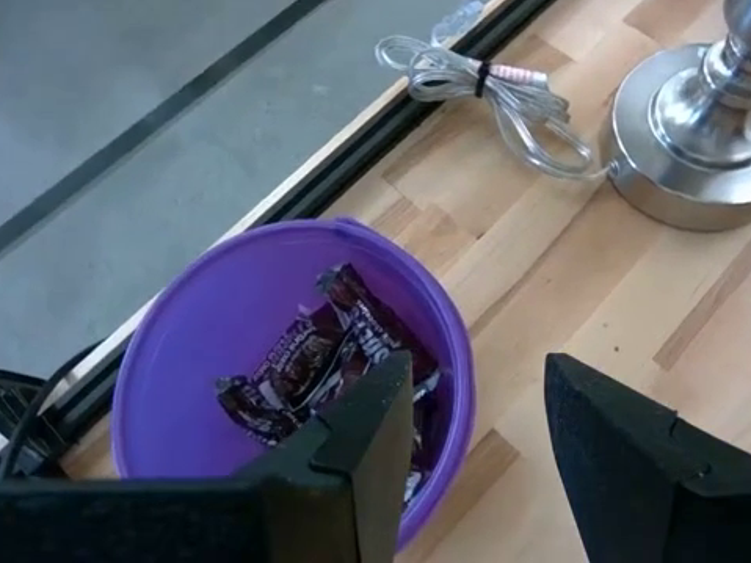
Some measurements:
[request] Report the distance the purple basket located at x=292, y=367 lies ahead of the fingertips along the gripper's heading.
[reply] 145 millimeters.
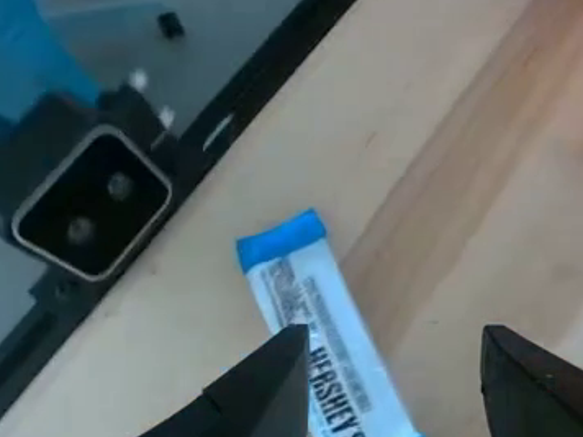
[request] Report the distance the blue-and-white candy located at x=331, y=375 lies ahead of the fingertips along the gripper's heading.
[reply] 44 millimeters.
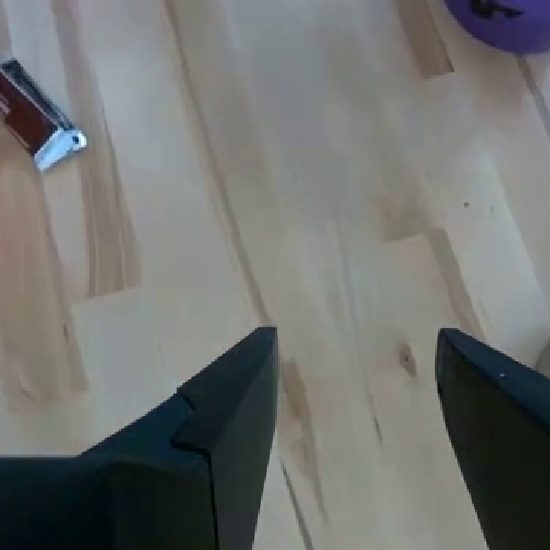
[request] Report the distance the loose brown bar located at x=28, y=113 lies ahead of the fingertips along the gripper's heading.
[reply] 202 millimeters.
